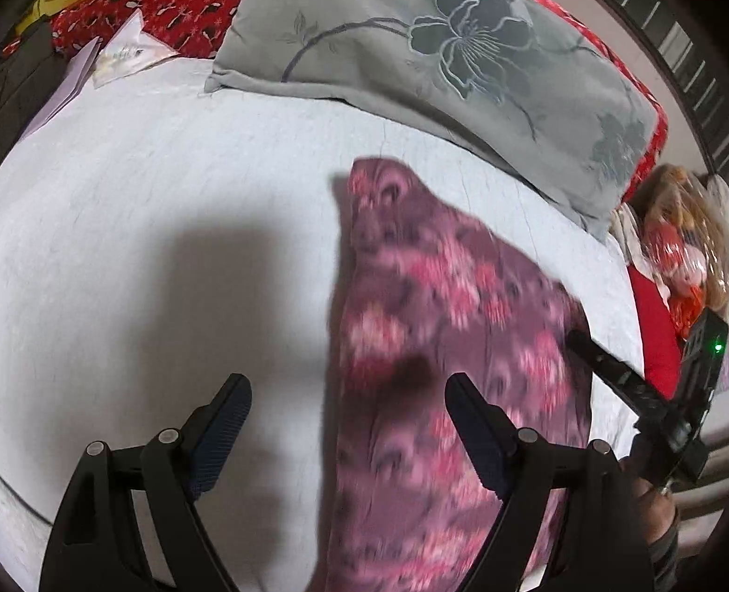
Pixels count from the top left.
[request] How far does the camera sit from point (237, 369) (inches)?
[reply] roughly 5.6in
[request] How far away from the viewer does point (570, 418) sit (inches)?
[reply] roughly 6.3in
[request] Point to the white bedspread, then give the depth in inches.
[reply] (173, 204), 6.6in
